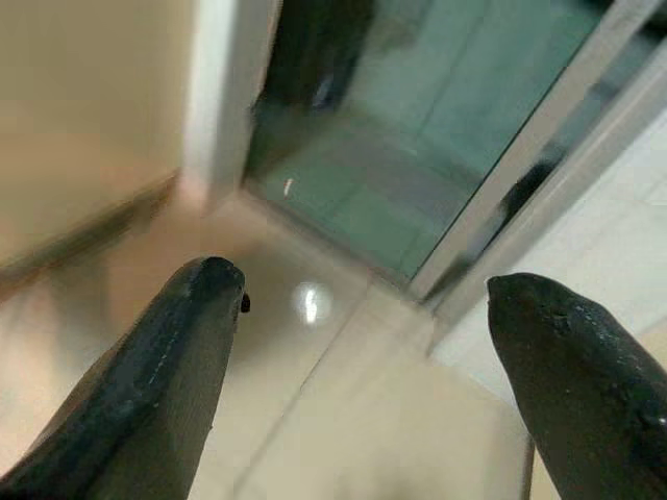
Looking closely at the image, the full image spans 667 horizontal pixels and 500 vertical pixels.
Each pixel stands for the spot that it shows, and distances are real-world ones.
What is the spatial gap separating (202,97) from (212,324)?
3.027 ft

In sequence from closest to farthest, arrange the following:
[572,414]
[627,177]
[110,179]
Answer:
[572,414], [627,177], [110,179]

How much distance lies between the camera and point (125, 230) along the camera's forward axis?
1015mm

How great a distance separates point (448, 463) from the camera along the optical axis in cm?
87.1

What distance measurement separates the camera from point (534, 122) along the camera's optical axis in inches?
32.18

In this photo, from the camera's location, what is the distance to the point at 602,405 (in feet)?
0.210

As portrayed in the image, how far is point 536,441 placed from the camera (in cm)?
8.3

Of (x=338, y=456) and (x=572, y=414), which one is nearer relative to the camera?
(x=572, y=414)

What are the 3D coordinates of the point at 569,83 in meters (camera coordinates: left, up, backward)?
(-0.432, 0.296, -0.768)

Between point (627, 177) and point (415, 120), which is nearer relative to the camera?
point (627, 177)

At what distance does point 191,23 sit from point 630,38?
31.22 inches

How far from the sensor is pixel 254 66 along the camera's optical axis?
95.1 cm

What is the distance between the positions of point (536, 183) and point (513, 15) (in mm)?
325

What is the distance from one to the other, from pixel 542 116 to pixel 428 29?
28.7 centimetres

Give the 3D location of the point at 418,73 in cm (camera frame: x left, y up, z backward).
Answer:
(-18.0, 36.7, -89.5)

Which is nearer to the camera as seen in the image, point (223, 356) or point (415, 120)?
point (223, 356)

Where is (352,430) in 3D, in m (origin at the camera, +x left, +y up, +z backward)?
(-0.039, -0.381, -0.863)

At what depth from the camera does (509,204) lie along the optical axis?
0.874 m

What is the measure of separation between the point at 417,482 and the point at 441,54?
86.8cm

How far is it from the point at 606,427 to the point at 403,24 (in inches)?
37.17

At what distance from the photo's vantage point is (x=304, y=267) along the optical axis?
3.679 feet

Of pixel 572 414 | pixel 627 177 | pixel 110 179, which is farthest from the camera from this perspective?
pixel 110 179

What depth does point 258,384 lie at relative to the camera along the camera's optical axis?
2.866 feet
